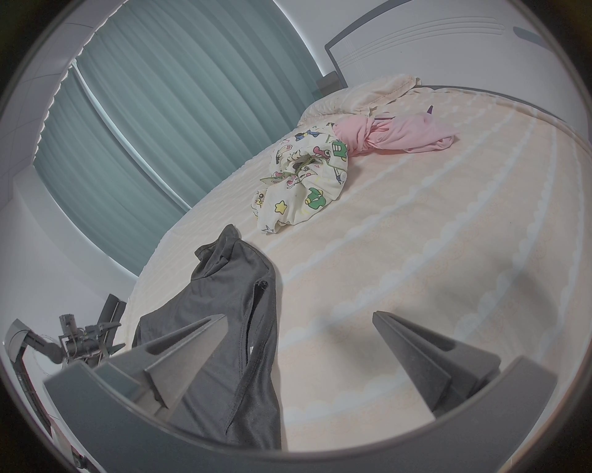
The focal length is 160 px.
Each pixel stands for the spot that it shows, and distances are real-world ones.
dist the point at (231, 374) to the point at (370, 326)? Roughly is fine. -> About 16 centimeters.
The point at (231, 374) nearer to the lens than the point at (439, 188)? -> Yes.
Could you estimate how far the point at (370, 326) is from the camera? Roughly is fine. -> About 12 centimeters.
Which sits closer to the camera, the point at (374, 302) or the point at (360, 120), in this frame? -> The point at (374, 302).
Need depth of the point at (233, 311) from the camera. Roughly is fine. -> About 20 centimeters.
